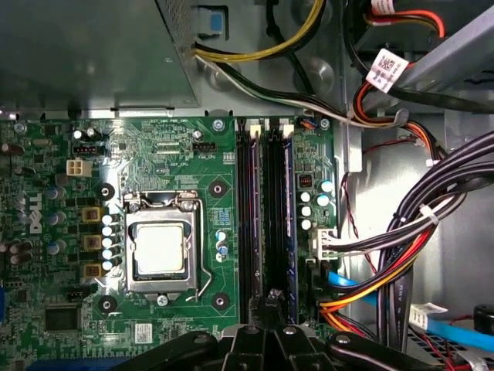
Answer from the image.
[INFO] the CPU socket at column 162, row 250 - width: 4.6 cm
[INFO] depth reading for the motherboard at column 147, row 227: 19.8 cm
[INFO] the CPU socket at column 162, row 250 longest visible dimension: 6.6 cm
